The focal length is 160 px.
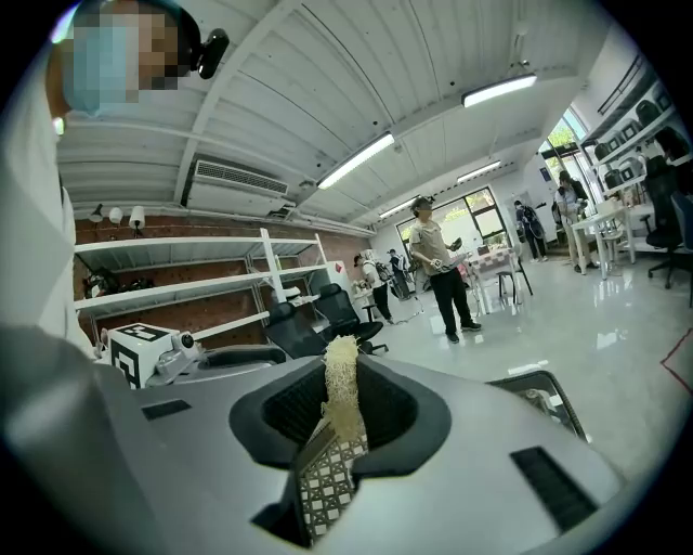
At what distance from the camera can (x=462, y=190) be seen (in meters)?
3.86

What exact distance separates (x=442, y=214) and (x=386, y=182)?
2374mm

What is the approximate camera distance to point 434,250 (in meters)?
1.63

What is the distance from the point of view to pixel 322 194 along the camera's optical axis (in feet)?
10.03

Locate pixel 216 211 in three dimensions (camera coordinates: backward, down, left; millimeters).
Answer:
(-1899, -886, 1819)

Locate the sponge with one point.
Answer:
(342,392)

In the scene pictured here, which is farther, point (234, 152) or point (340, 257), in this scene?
point (340, 257)

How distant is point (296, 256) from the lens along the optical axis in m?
2.99

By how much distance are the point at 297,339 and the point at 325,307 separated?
2.818 feet

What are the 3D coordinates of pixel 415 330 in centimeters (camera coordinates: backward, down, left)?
(-238.9, 87.8, -111.8)

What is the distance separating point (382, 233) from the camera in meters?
5.21

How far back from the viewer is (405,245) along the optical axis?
5.01 m

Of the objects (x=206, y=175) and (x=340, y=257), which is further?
(x=340, y=257)

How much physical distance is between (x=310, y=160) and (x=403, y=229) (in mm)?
3616

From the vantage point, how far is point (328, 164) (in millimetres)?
2262

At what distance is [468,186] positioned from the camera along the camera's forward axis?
375.2cm

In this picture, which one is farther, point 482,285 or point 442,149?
point 442,149

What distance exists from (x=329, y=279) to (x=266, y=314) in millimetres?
1213
